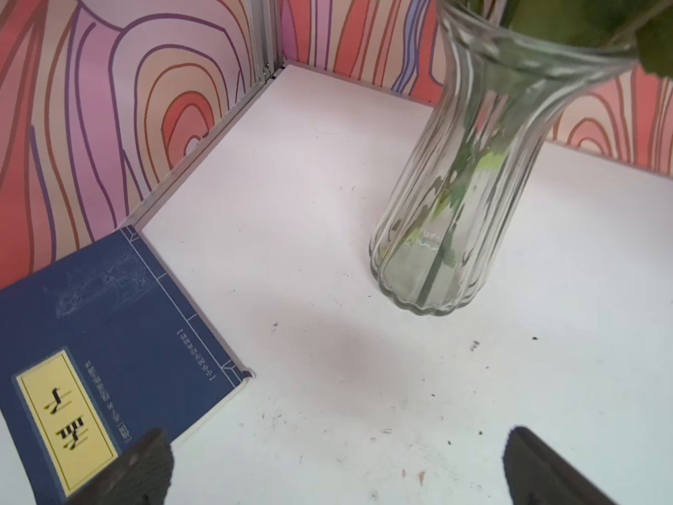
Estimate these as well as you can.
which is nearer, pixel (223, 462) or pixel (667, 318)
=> pixel (223, 462)
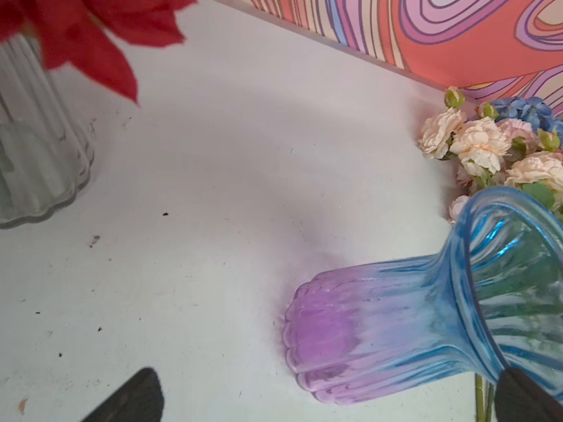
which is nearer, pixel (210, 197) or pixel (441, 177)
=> pixel (210, 197)
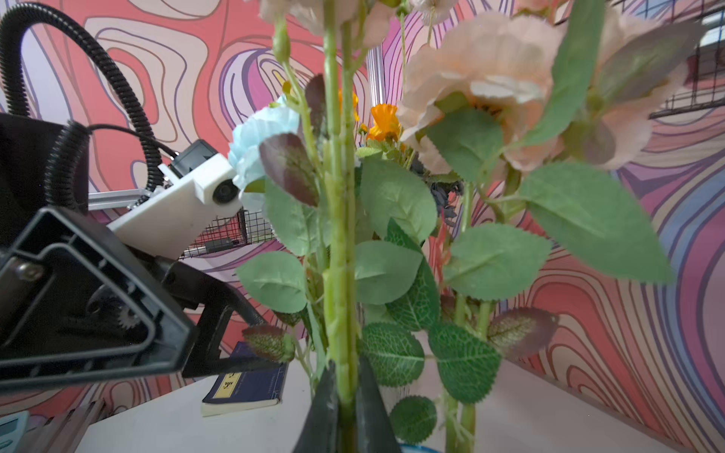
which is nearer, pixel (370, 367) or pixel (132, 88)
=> pixel (370, 367)
